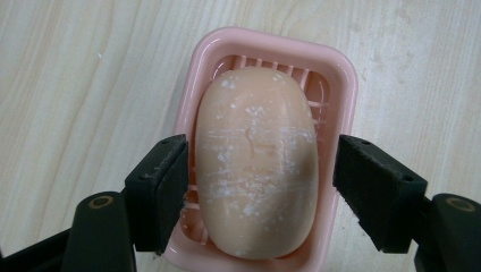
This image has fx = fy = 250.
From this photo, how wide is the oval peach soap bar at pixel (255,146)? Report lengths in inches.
2.2 inches.
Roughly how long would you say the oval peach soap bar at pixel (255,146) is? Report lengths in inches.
3.5 inches.
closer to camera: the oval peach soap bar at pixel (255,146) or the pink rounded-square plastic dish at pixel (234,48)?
The oval peach soap bar.
